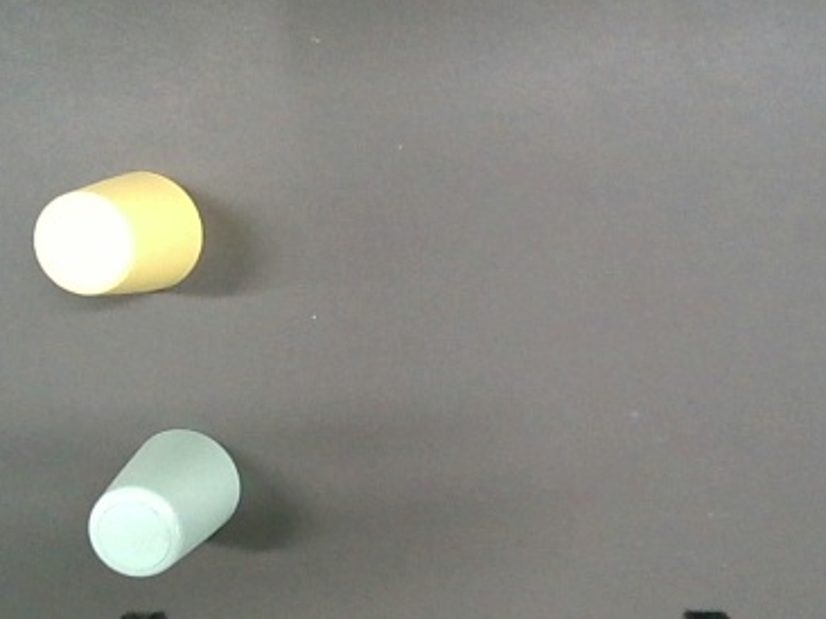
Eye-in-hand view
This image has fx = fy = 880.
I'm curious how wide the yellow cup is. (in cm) 6.4 cm
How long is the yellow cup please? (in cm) 10.2 cm
